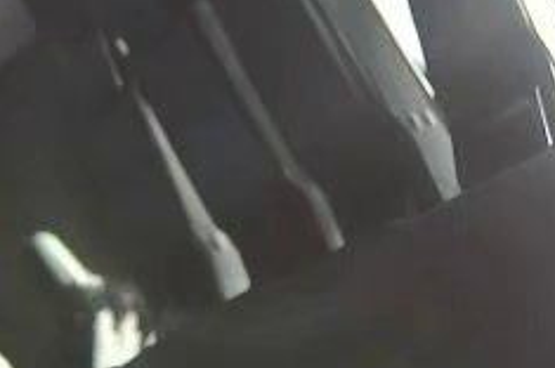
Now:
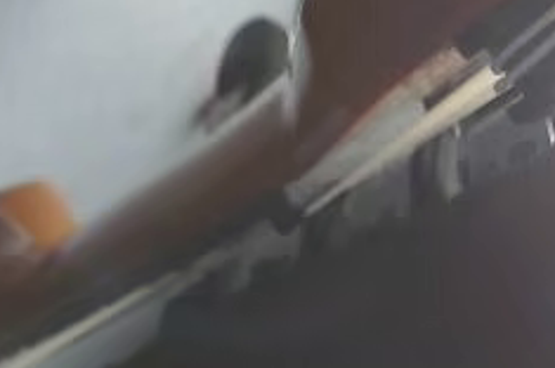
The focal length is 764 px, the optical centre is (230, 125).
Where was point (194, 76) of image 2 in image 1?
out of view
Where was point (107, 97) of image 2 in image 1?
out of view
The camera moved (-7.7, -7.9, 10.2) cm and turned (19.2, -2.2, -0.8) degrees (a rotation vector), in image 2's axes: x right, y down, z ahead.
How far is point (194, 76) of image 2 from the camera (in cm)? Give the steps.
Match in image 1: out of view, so can't triangulate
Estimated depth ≈ 31.9 cm
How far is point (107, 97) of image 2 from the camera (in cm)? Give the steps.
Match in image 1: out of view, so can't triangulate
Estimated depth ≈ 27.7 cm
